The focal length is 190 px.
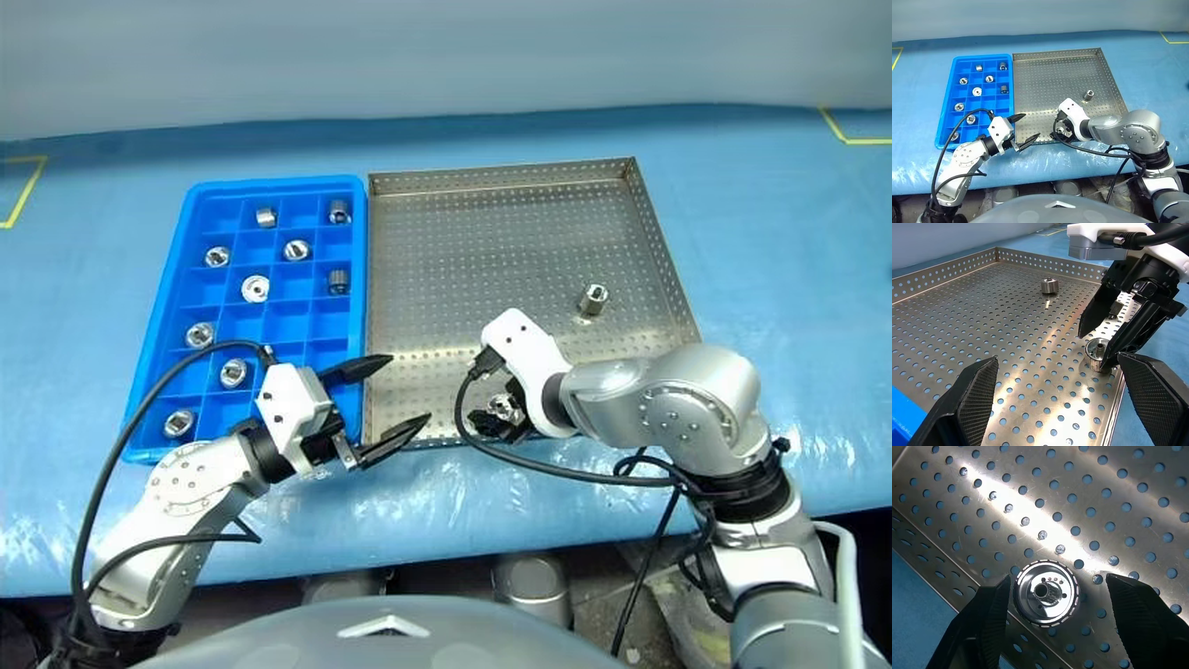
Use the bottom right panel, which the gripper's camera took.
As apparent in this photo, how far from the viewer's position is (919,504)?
14.8 cm

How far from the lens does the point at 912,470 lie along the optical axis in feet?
0.488

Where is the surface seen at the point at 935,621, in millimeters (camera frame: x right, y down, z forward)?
(-78, 47, 138)

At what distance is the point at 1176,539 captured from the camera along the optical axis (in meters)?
0.126

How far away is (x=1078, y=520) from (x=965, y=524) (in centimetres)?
8.4

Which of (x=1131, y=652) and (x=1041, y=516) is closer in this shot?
(x=1131, y=652)

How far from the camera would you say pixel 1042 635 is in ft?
0.440

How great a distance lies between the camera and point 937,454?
14.6 cm

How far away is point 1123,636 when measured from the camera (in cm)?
8.3

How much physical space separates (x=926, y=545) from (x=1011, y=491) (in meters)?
0.073

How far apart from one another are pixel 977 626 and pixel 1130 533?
113 millimetres

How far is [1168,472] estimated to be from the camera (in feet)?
0.417

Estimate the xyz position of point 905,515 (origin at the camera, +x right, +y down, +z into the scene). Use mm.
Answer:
(-108, -33, 149)

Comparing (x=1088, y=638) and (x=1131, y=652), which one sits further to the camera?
(x=1088, y=638)

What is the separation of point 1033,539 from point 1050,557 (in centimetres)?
1.8

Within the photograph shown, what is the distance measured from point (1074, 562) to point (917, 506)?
0.129 m

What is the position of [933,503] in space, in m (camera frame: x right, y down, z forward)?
(-0.083, -0.042, 0.146)

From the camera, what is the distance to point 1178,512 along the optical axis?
126 millimetres

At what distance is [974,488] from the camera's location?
0.468 ft

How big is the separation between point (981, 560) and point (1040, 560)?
44 millimetres

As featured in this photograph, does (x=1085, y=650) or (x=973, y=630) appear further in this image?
(x=1085, y=650)
